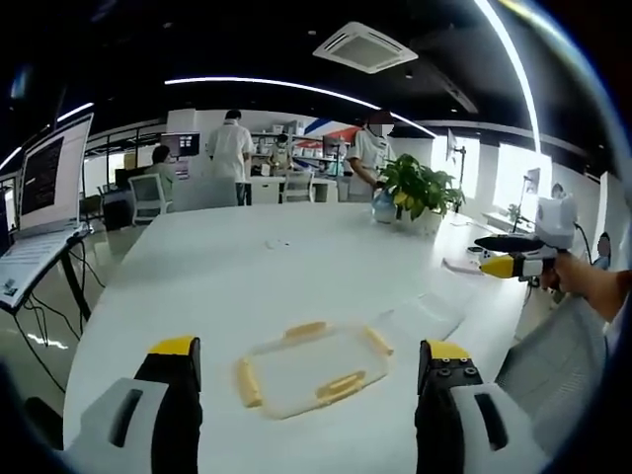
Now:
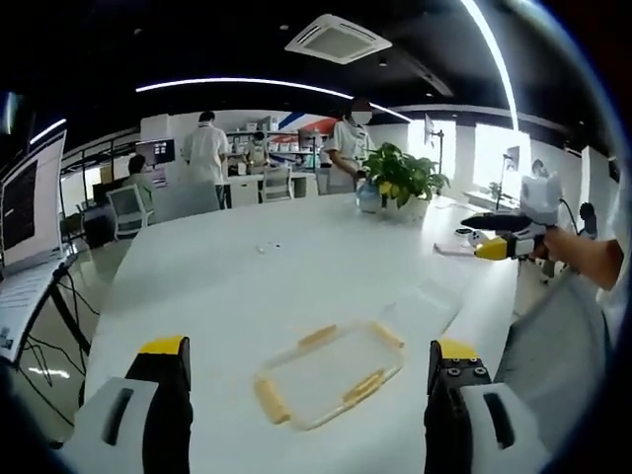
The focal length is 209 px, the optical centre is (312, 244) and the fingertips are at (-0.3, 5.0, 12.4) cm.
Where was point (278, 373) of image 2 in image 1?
[260, 360]
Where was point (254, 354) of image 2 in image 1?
[242, 339]
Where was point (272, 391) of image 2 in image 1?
[249, 375]
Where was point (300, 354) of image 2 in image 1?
[286, 345]
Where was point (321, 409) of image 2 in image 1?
[295, 401]
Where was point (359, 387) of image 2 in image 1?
[335, 385]
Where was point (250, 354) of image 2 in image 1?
[238, 338]
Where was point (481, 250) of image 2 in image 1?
[486, 264]
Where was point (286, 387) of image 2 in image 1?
[264, 374]
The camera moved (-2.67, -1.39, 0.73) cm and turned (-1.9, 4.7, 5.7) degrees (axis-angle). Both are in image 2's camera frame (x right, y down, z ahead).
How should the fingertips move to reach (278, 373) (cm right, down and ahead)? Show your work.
Match in image 1: (260, 360)
Lens distortion: large, but it mostly cancels out here
Without the rotation = (260, 360) rotated by (1.9, -4.7, -5.7) degrees = (254, 359)
Parallax in x = 254 - 278 = -24 px
Pixels from centre = 254 - 312 = -58 px
Depth = (focal length × move right - pixels from centre × move ahead) / parallax = (209 × (-2.67) - (-58) × 0.73) / (-24) = (-558.03 - (-42.34)) / (-24) = -515.69 / (-24) = 21.5 cm
Right of the camera ≈ -4.0 cm
Down from the camera ≈ 15.6 cm
From the fingertips = (right, down, depth) - fingertips = (-4.0, 15.6, 21.5) - (-0.3, 5.0, 12.4) = (-3.7, 10.6, 9.1) cm
Between the fingers? no
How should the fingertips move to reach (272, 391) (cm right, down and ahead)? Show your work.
Match in image 1: (249, 375)
Lens distortion: large, but it mostly cancels out here
Without the rotation = (249, 375) rotated by (1.9, -4.7, -5.7) degrees = (245, 375)
Parallax in x = 245 - 272 = -27 px
Pixels from centre = 245 - 312 = -67 px
Depth = (focal length × move right - pixels from centre × move ahead) / parallax = (209 × (-2.67) - (-67) × 0.73) / (-27) = (-558.03 - (-48.91)) / (-27) = -509.12 / (-27) = 18.9 cm
Right of the camera ≈ -4.5 cm
Down from the camera ≈ 16.5 cm
From the fingertips = (right, down, depth) - fingertips = (-4.5, 16.5, 18.9) - (-0.3, 5.0, 12.4) = (-4.2, 11.5, 6.5) cm
Between the fingers? no
